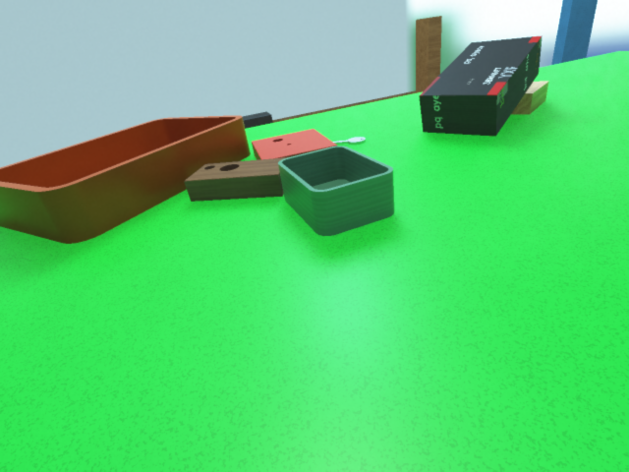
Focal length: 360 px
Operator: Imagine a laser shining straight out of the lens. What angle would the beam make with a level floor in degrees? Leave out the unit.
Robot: 29
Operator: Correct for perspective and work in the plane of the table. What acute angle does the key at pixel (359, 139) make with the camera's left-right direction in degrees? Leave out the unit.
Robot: 18
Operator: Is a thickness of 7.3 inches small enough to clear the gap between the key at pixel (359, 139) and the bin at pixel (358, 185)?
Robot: No.
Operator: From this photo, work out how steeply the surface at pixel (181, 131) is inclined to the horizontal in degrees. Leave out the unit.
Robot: 90
